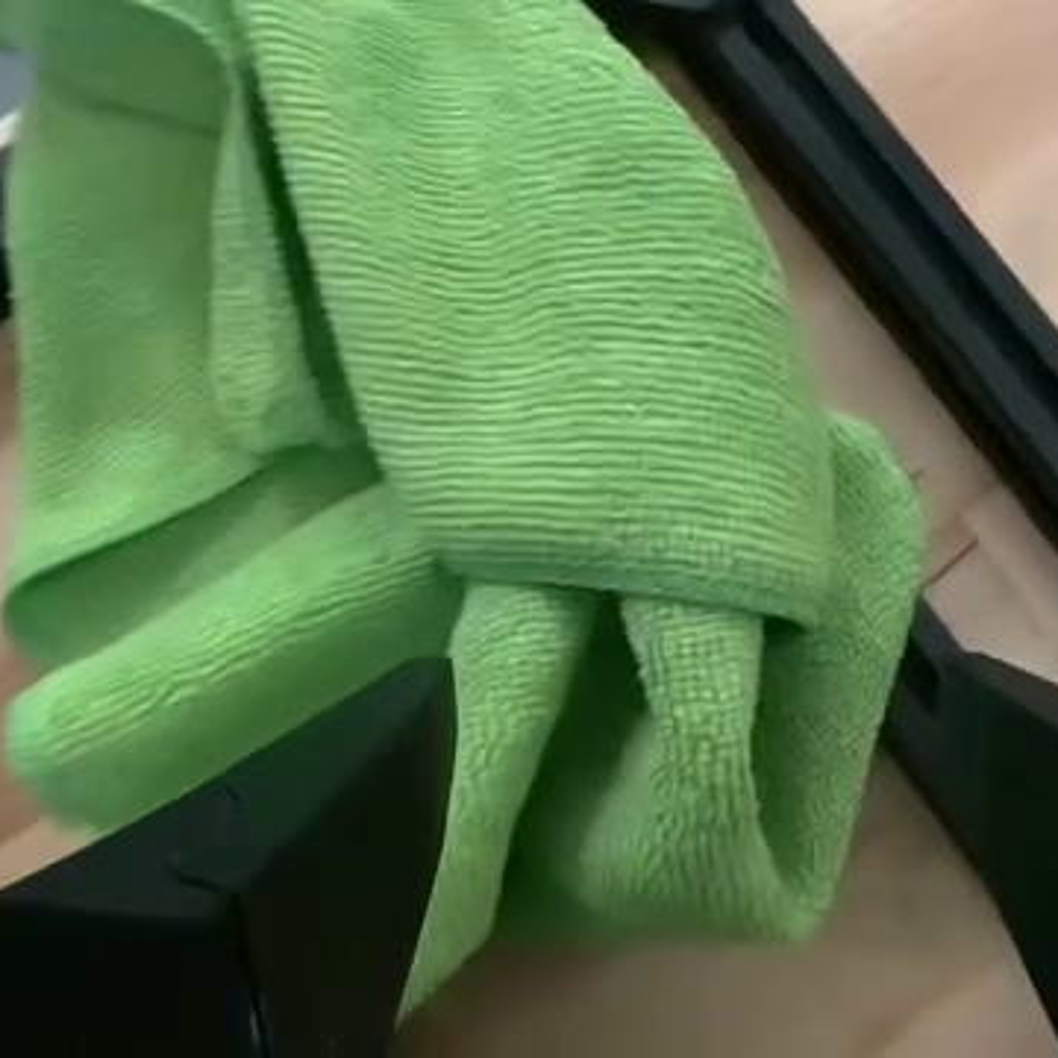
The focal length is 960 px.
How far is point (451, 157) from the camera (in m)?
0.158
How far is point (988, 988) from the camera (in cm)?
18.8
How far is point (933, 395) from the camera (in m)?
0.207
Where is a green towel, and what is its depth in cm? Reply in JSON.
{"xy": [430, 424], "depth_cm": 15.5}
